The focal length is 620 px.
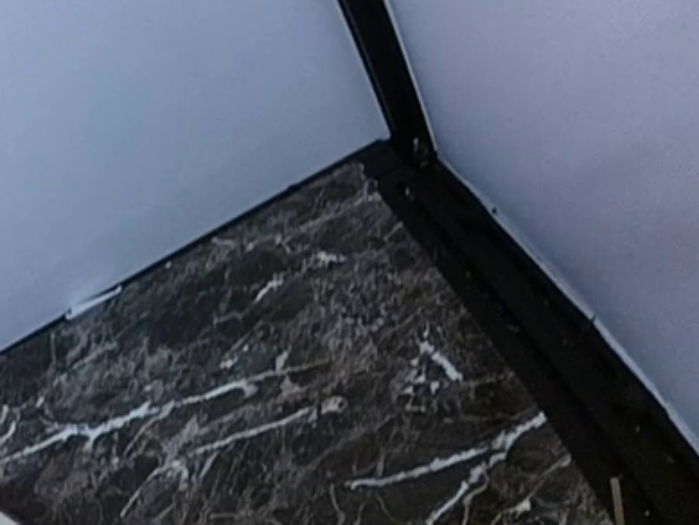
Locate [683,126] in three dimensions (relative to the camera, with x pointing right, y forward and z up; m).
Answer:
(0.136, 0.220, 0.052)

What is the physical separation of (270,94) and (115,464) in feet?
1.07

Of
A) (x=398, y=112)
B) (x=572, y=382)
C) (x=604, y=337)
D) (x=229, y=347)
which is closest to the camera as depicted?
(x=572, y=382)

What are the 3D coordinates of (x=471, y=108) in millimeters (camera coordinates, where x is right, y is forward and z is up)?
(90, 433, 110)

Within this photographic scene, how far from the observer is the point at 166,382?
0.44m

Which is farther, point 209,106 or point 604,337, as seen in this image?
point 209,106

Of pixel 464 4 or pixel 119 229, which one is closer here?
pixel 464 4

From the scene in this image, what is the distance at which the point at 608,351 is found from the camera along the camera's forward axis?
361mm

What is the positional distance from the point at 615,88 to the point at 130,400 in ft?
1.25

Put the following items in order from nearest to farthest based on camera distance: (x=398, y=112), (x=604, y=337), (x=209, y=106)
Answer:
(x=604, y=337) < (x=209, y=106) < (x=398, y=112)

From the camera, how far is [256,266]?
0.49 m

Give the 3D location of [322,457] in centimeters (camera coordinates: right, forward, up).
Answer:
(-1.4, 35.5, -11.6)

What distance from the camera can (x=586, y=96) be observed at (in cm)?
28.3

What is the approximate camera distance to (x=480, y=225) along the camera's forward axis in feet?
1.53

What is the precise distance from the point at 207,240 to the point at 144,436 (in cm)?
19.5

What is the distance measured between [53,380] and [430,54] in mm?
408

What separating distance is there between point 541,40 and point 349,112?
276 millimetres

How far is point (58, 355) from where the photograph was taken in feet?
1.63

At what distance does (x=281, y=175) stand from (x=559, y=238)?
0.27m

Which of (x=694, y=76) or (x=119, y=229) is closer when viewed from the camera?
(x=694, y=76)

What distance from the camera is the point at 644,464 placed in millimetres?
295

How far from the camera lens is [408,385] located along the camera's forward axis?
0.37 metres

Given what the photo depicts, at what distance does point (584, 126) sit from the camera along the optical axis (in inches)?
11.79
